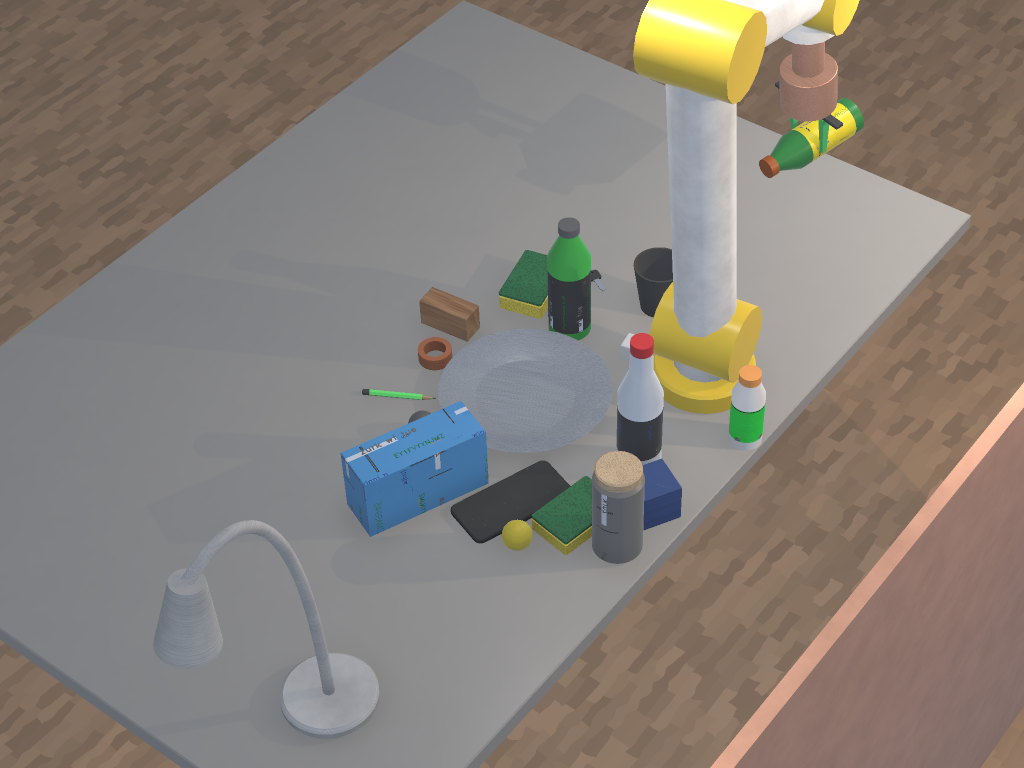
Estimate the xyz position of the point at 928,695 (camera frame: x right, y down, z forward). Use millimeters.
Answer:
(572, 427, 2678)

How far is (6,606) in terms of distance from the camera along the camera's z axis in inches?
97.64

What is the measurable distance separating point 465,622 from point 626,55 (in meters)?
2.509

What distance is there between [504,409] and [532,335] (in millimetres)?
141

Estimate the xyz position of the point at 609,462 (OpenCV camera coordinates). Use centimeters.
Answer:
(12.1, 9.7, 242.1)

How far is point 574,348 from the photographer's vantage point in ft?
9.062

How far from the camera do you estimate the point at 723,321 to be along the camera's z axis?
2.598 meters

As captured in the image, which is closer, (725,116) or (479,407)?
(725,116)

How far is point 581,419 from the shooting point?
8.753 ft

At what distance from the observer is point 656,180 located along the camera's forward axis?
9.982 ft

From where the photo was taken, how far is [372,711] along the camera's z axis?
2.336 m

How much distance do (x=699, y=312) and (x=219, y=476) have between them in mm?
680

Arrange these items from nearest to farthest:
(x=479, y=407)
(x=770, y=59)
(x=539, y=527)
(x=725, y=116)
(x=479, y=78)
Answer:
(x=725, y=116), (x=539, y=527), (x=479, y=407), (x=479, y=78), (x=770, y=59)

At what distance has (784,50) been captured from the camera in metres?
4.677

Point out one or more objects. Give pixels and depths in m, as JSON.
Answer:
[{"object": "bottle", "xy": [640, 404], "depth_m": 2.500}]

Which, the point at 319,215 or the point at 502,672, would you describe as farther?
the point at 319,215

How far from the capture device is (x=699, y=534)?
3619 millimetres

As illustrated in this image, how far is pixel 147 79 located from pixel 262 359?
2.068 metres
